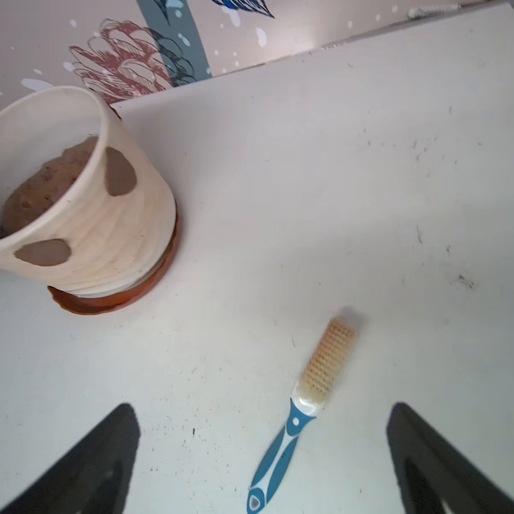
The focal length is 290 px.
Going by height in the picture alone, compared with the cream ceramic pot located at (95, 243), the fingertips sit lower.
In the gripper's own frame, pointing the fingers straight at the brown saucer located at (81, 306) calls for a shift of 10.0 inches left and 6.0 inches down.
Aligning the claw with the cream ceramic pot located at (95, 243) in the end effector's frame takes 6.7 inches left and 1.4 inches down.
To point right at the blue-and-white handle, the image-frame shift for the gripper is down.
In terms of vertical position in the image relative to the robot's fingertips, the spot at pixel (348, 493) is further down.
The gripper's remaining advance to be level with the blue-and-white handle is 4.1 inches.
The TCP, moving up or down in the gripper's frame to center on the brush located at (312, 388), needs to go 5.7 inches down.
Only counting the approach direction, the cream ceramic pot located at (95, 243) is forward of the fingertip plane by 8.0 inches.
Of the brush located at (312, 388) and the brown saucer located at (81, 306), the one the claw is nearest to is the brush.
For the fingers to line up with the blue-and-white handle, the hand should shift 0.4 inches right.
